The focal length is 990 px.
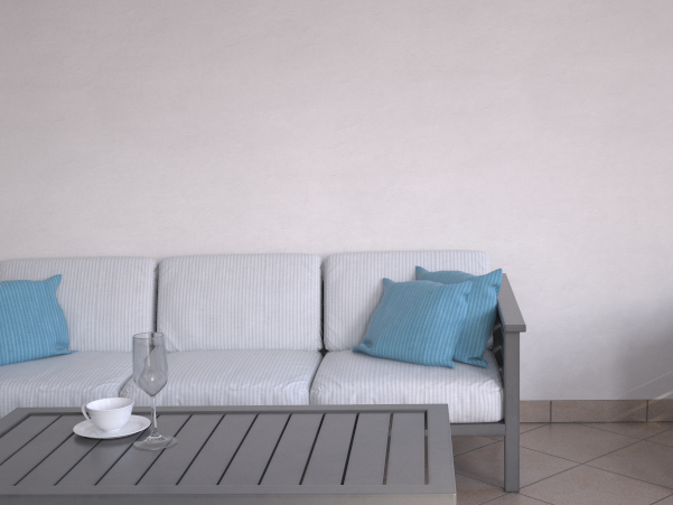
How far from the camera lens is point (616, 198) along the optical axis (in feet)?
13.2

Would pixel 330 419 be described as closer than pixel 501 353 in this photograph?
Yes

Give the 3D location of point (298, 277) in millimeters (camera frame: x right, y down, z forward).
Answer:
(-151, 99, 3941)

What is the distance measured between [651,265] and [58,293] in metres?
2.40

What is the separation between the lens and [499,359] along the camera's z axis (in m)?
3.96

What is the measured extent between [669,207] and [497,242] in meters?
0.70

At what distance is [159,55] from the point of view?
411cm

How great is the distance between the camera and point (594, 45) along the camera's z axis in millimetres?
3955

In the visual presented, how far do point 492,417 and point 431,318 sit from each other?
0.42 m

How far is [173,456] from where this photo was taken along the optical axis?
2.43 m

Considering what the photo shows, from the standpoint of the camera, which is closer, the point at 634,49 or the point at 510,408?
the point at 510,408

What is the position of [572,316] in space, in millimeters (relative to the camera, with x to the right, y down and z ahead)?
(980, 265, 4095)

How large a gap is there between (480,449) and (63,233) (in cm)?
196

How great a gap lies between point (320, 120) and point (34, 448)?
200 cm

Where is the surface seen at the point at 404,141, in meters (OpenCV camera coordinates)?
(0.28, -0.45, 4.06)

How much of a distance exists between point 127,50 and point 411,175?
126cm

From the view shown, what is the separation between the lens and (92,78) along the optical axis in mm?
4142

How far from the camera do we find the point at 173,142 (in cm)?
415

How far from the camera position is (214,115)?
4.12 meters

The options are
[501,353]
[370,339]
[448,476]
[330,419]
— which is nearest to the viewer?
[448,476]

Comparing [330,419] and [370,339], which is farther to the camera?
[370,339]

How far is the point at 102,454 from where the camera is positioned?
8.10 ft

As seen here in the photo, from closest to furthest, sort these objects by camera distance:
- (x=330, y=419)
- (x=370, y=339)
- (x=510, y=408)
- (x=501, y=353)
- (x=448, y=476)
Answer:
1. (x=448, y=476)
2. (x=330, y=419)
3. (x=510, y=408)
4. (x=370, y=339)
5. (x=501, y=353)
